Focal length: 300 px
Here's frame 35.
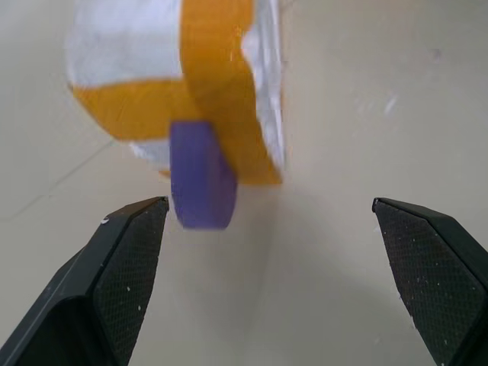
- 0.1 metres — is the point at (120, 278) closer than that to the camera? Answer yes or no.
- yes
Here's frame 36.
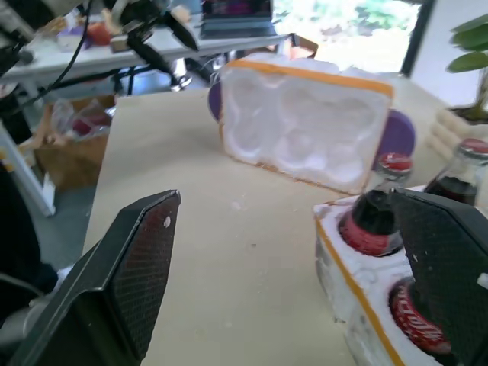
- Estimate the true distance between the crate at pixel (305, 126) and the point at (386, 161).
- 0.212 metres
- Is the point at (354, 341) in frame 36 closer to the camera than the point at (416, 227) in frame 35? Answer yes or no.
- no
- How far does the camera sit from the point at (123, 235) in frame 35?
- 0.070 metres
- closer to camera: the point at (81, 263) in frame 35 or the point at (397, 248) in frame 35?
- the point at (81, 263) in frame 35
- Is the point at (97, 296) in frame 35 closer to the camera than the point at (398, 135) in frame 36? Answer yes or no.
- yes
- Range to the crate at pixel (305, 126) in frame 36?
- 0.452 metres
